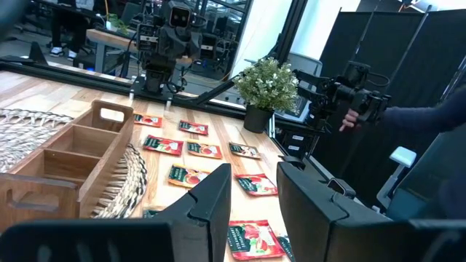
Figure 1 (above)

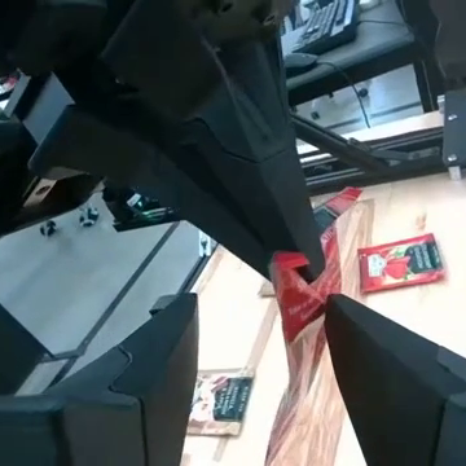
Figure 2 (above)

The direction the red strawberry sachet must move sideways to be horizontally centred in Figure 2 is left.
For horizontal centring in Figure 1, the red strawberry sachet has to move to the right.
